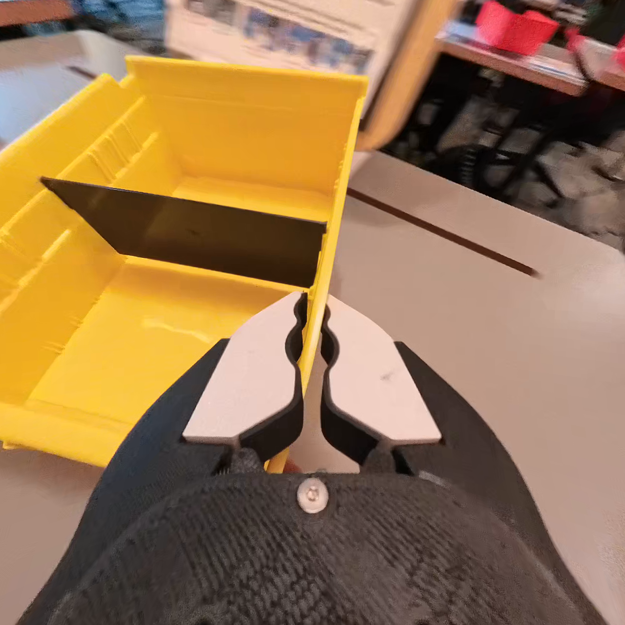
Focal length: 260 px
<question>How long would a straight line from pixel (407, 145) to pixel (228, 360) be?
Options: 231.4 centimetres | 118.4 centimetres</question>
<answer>231.4 centimetres</answer>
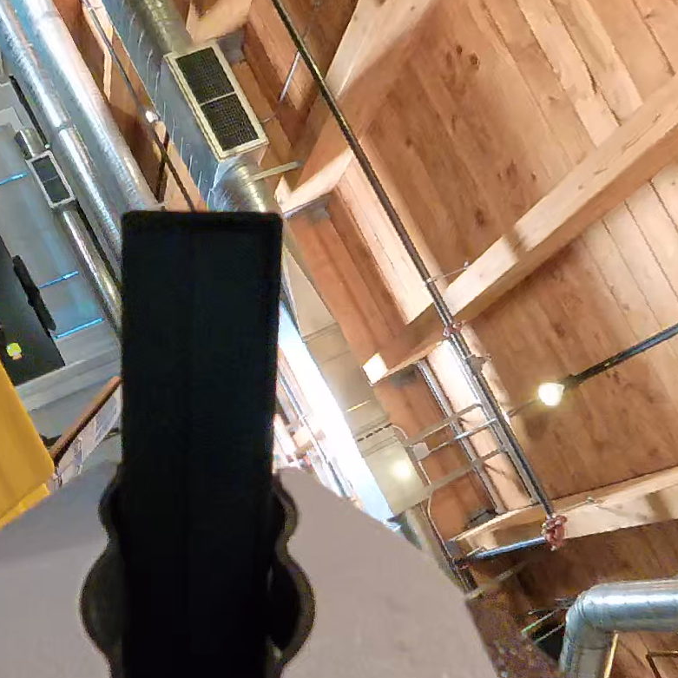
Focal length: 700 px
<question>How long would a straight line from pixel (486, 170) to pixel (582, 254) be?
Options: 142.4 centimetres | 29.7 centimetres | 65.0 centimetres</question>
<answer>65.0 centimetres</answer>
